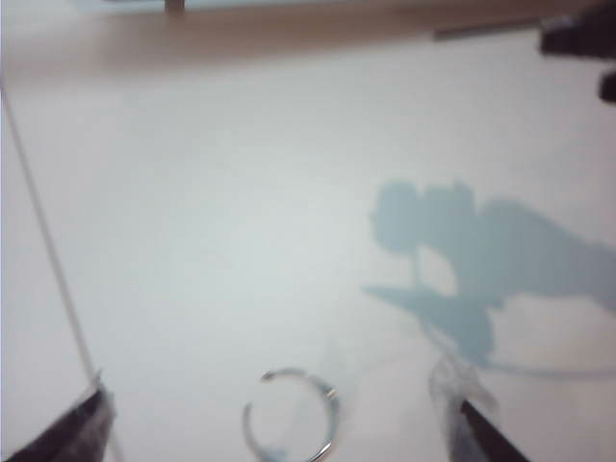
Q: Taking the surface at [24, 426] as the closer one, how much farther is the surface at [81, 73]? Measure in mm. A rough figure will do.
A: In this image, the surface at [81, 73] is behind the surface at [24, 426] by roughly 195 millimetres.
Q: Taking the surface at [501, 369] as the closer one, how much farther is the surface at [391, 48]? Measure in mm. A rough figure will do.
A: In this image, the surface at [391, 48] is behind the surface at [501, 369] by roughly 269 millimetres.
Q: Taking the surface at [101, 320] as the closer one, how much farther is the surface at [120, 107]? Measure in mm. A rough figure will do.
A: In this image, the surface at [120, 107] is behind the surface at [101, 320] by roughly 130 millimetres.
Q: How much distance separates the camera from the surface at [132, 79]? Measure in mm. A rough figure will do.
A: Measured from the camera, the surface at [132, 79] is 438 millimetres away.
